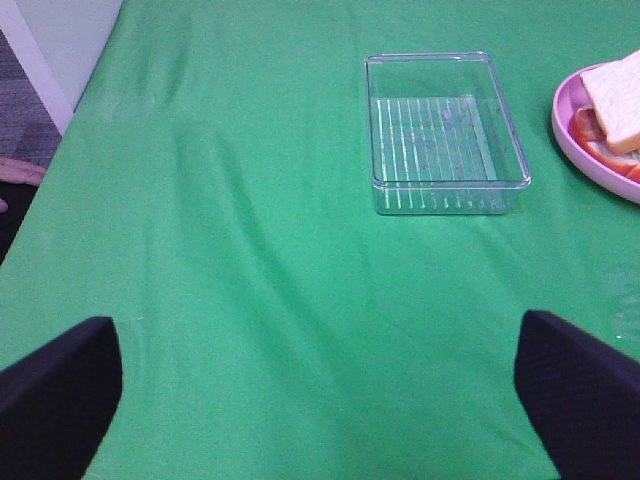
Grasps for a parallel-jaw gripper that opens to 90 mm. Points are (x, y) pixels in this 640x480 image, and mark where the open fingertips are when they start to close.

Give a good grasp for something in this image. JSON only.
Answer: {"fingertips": [[474, 132], [521, 132]]}

